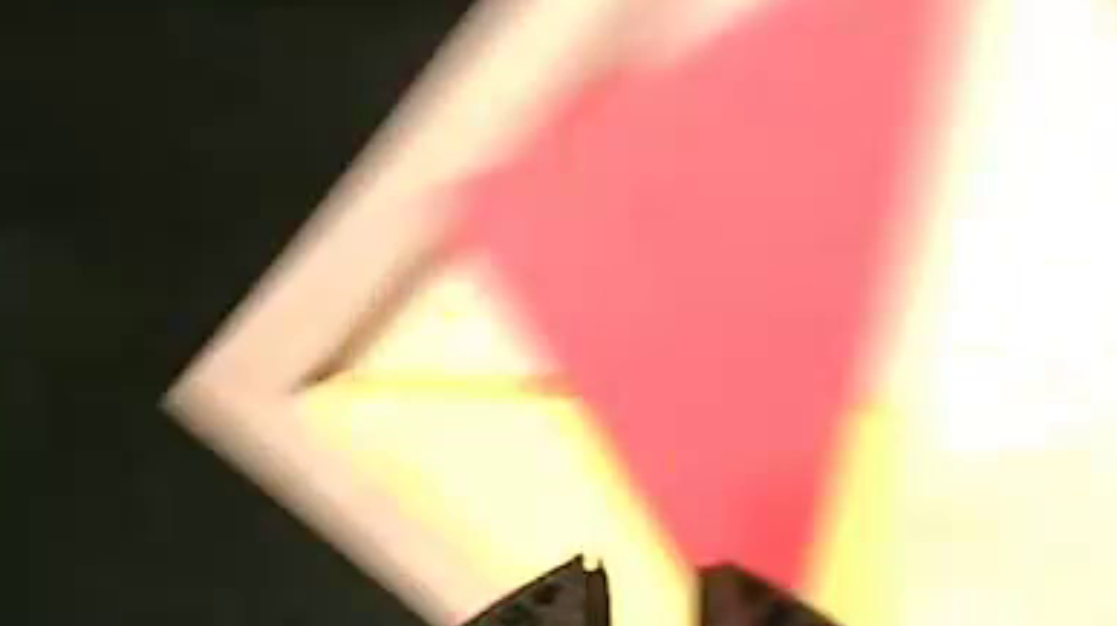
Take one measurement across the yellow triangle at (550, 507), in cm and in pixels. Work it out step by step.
Real size ≈ 2.4 cm
Edge pixels: (475, 579), (607, 454)
Size in pixels = √((607 − 475)² + (579 − 454)²) = 182 px
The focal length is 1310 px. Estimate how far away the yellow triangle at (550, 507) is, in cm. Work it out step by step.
Distance from the camera = focal length × real size / size in pixels = 1310 × 2.4 / 182 = 17.3 cm
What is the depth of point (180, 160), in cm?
15.1
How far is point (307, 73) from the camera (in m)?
0.15
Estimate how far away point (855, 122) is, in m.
0.15
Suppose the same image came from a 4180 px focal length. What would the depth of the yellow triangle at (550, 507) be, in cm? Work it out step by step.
Distance from the camera = focal length × real size / size in pixels = 4180 × 2.4 / 182 = 55.1 cm
